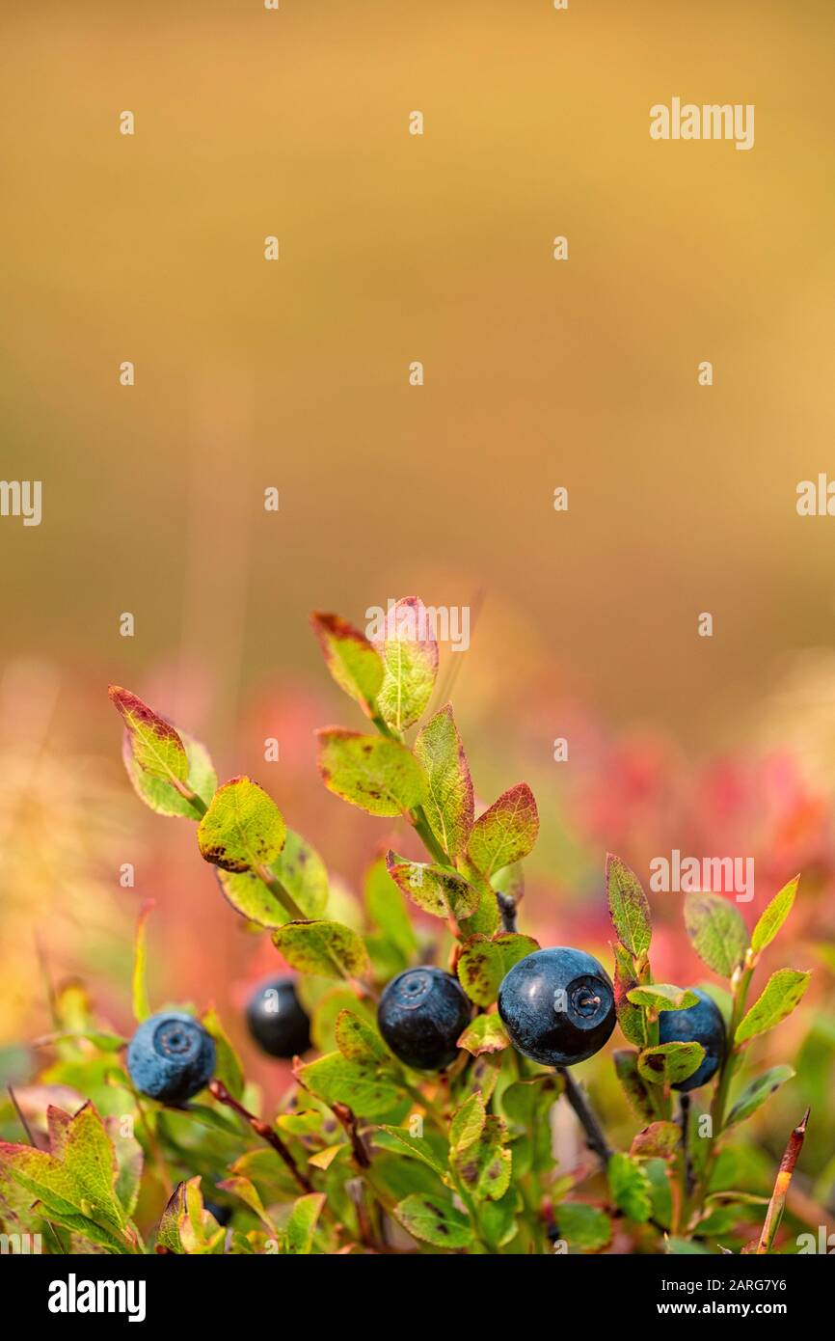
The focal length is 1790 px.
**Quick one: depth of the leaf with brown spot at column 241, row 828?**
Roughly 0.127m.

**Estimate, in the real 3D scene, the distance from the green leaf at column 446, row 782 to the twig at column 782, row 1187.**
Roughly 0.035m.

**How far is the blueberry at column 557, row 1006 from where the picture was taken?**
Roughly 0.120m.

**What's the range from the camera to the green leaf at column 446, row 782?**
Roughly 0.124m.

